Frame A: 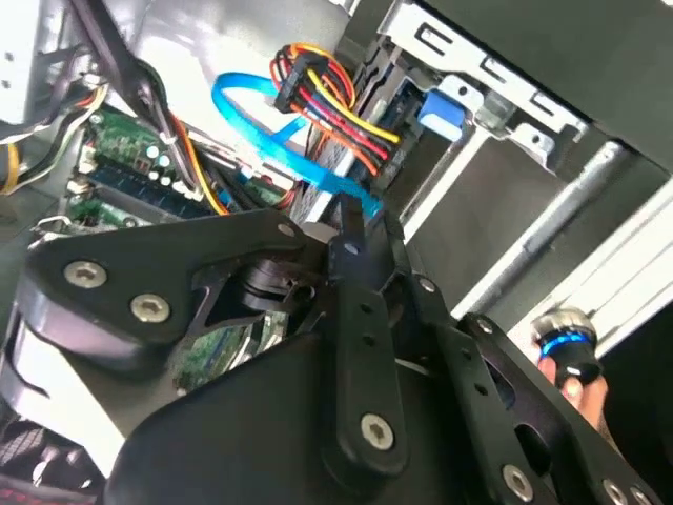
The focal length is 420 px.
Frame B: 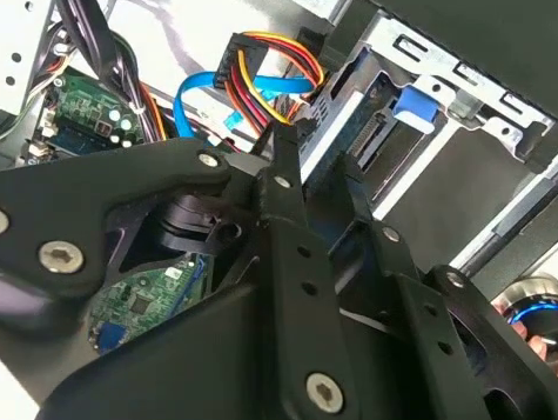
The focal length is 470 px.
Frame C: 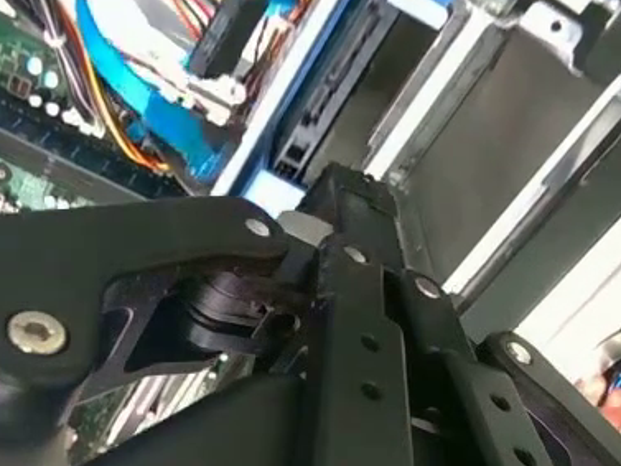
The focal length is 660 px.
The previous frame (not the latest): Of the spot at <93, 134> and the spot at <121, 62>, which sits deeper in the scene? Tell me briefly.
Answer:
Looks like the spot at <93, 134>.
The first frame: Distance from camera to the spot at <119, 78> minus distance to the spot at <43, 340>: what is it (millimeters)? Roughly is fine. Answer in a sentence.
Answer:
The gap is 122 millimetres.
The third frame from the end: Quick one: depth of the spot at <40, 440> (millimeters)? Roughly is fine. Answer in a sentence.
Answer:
It's about 319 millimetres away.
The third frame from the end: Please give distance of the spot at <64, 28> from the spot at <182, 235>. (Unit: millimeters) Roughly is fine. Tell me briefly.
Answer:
Looks like 258 millimetres.
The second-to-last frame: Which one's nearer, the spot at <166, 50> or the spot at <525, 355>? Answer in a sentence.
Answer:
The spot at <525, 355> is nearer the lens.
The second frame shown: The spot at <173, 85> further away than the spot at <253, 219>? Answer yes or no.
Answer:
Yes.
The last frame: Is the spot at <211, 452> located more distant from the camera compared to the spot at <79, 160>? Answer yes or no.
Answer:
No.
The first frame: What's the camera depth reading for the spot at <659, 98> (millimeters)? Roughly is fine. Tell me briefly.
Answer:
Looks like 136 millimetres.
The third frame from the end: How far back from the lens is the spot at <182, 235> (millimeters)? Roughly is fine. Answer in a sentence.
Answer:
It's about 88 millimetres away.
